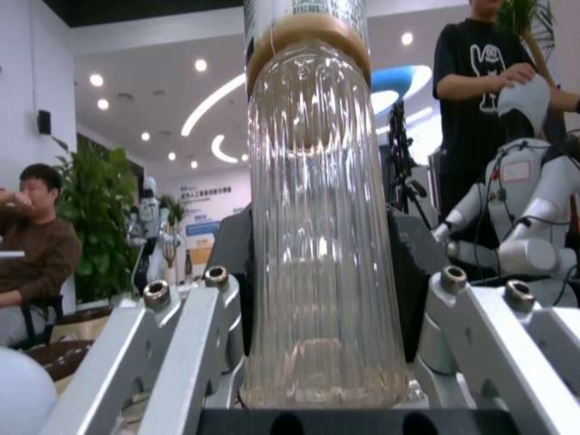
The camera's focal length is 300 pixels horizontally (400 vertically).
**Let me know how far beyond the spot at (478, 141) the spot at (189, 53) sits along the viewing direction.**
Seen from the camera, the spot at (189, 53) lies further off than the spot at (478, 141) by about 2.43 m.

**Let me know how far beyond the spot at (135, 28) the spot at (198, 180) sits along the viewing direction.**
Seen from the camera, the spot at (198, 180) lies further off than the spot at (135, 28) by about 2.21 m.

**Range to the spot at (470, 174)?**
Looking through the camera, the spot at (470, 174) is about 1.47 m away.

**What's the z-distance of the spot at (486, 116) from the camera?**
Along the camera's viewing axis, the spot at (486, 116) is 1.42 m out.

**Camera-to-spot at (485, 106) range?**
In camera coordinates, the spot at (485, 106) has a depth of 1.41 m.

